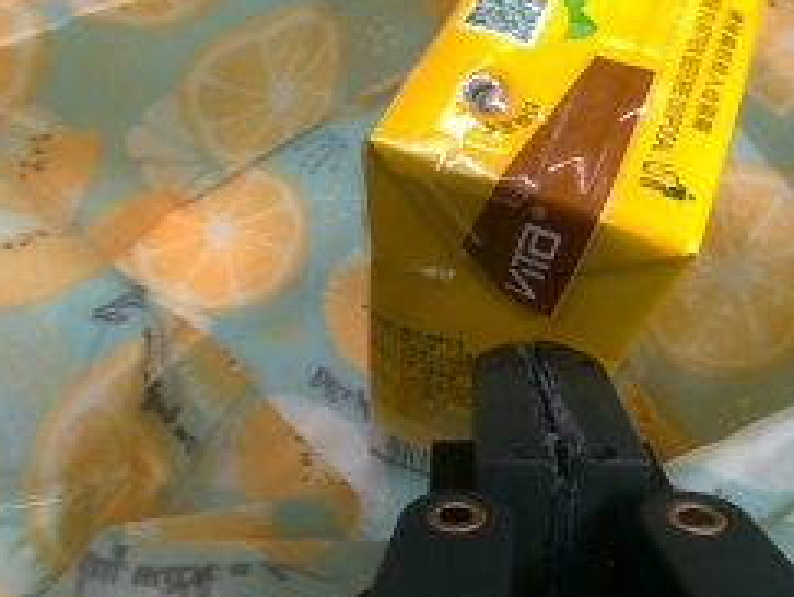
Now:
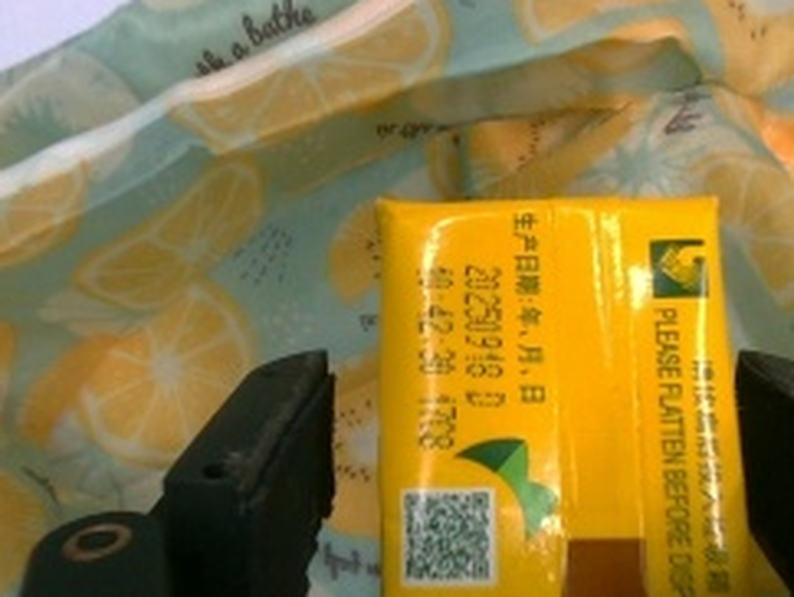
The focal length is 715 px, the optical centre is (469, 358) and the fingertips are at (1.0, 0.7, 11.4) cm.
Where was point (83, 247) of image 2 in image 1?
[213, 25]
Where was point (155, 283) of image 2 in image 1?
[241, 117]
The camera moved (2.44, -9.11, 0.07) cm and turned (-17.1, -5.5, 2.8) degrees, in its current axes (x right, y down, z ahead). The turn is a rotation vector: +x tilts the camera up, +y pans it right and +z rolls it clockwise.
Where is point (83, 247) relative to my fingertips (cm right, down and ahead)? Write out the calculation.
Match in image 1: (213, 25)
Lens distortion: small
With the camera's turn undone = (213, 25) rotated by (17.1, 5.5, -2.8) degrees = (219, -253)
Shift in y = -253 - 247 = -500 px
Pixels from centre = -253 - 358 = -611 px
Depth = (focal length × move down - pixels from centre × move ahead) / shift = (715 × (-9.11) - (-611) × 0.07) / (-500) = (-6513.65 - (-42.77)) / (-500) = -6470.88 / (-500) = 12.9 cm
Right of the camera = (x - centre x) × depth / focal length = (83 - 469) × 12.9 / 715 = -7.0 cm
Down from the camera = (y - centre y) × depth / focal length = (247 - 358) × 12.9 / 715 = -2.0 cm
From the fingertips = (right, down, depth) - fingertips = (-7.0, -2.0, 12.9) - (1.0, 0.7, 11.4) = (-8.0, -2.7, 1.5) cm
Between the fingers? no
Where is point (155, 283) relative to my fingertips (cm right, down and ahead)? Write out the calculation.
Match in image 1: (241, 117)
Lens distortion: small
With the camera's turn undone = (241, 117) rotated by (17.1, 5.5, -2.8) degrees = (266, -132)
Shift in y = -132 - 283 = -415 px
Pixels from centre = -132 - 358 = -490 px
Depth = (focal length × move down - pixels from centre × move ahead) / shift = (715 × (-9.11) - (-490) × 0.07) / (-415) = (-6513.65 - (-34.3)) / (-415) = -6479.35 / (-415) = 15.6 cm
Right of the camera = (x - centre x) × depth / focal length = (155 - 469) × 15.6 / 715 = -6.9 cm
Down from the camera = (y - centre y) × depth / focal length = (283 - 358) × 15.6 / 715 = -1.6 cm
From the fingertips = (right, down, depth) - fingertips = (-6.9, -1.6, 15.6) - (1.0, 0.7, 11.4) = (-7.9, -2.3, 4.2) cm
Between the fingers? no
